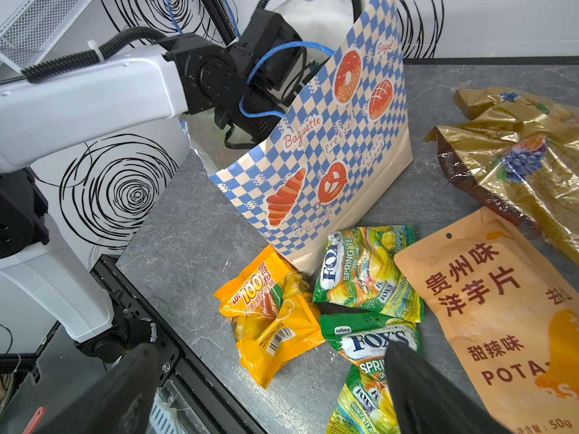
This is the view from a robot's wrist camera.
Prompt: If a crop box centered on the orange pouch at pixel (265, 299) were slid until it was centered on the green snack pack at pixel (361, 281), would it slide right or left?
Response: right

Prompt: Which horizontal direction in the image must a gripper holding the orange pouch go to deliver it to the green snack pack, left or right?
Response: right

